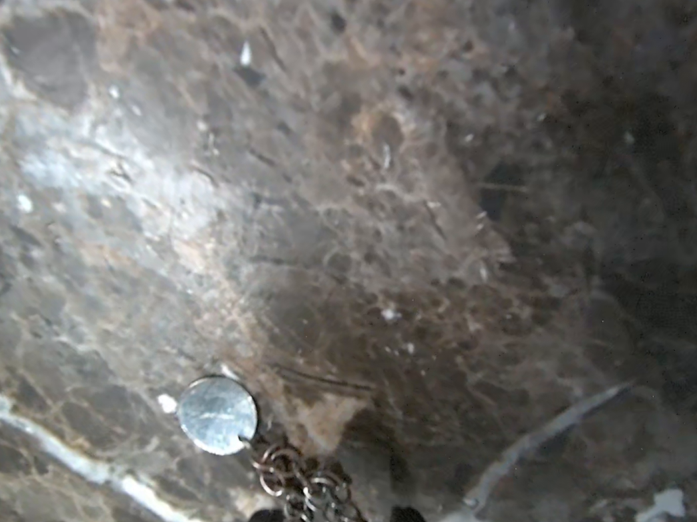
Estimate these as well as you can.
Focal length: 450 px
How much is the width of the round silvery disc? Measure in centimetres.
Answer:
1.9
